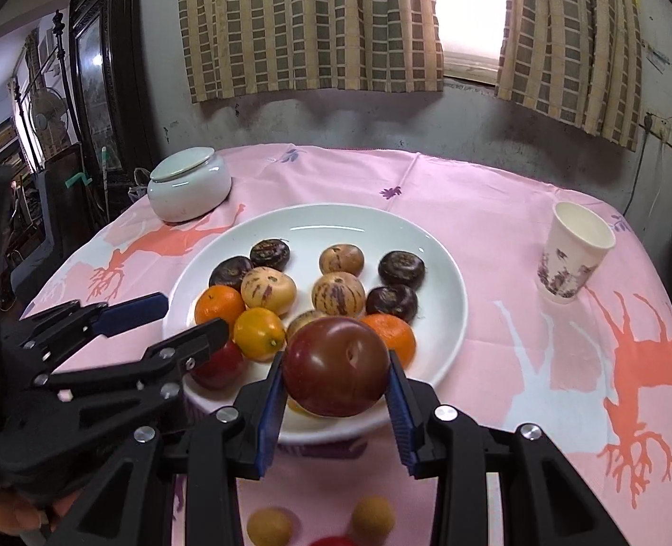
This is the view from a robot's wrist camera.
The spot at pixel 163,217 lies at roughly 38.8 cm from the camera.
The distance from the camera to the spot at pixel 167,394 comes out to 8.3 cm.
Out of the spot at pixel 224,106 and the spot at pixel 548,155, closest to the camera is the spot at pixel 548,155.
